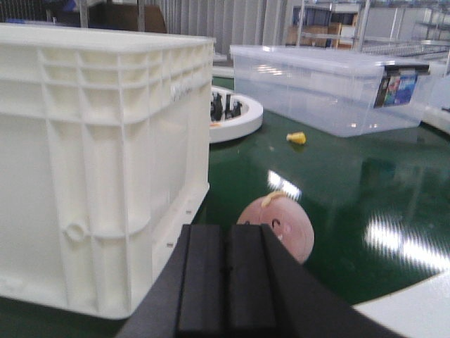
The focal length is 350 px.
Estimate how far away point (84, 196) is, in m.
0.27
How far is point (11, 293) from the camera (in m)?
0.31
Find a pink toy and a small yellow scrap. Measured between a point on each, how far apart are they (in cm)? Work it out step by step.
Pink toy: pixel (275, 210), depth ≈ 35.0 cm
Small yellow scrap: pixel (297, 137), depth ≈ 80.3 cm
Gap across the image ≈ 15.4 cm
Depth gap = 80.3 − 35.0 = 45.3 cm
Distance = √(gap across the image² + depth gap²) = √(15.4² + 45.3²) = 47.8 cm
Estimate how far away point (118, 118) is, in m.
0.24
